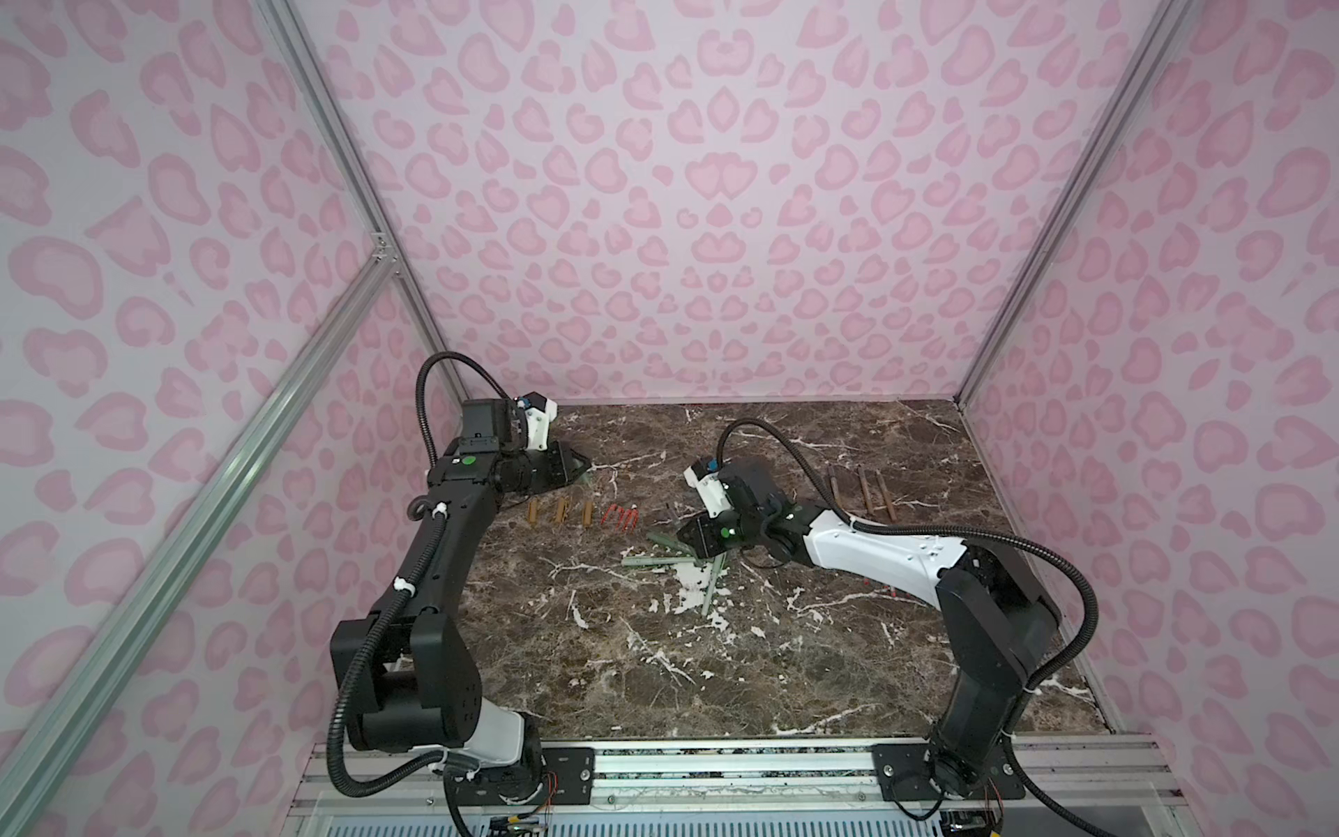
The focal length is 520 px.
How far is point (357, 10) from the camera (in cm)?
71.5
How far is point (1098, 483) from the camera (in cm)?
88.4
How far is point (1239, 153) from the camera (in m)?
0.652
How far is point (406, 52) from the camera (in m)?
0.756
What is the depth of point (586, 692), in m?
0.825
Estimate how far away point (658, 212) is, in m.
0.938
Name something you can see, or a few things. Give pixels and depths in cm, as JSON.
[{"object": "diagonal aluminium frame bar", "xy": [167, 559], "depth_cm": 54.2}, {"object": "green pen", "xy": [630, 560], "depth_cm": 96.5}]
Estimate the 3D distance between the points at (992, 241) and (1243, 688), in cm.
76.5
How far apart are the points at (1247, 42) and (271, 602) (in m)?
1.441
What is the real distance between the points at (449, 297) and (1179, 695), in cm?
138.7
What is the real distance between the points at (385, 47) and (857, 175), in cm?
74.4
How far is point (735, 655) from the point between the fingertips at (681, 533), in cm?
21.9
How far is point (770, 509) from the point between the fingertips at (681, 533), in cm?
22.1
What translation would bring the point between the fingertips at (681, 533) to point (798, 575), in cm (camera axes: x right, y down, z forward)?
21.3, 8.9, 7.5
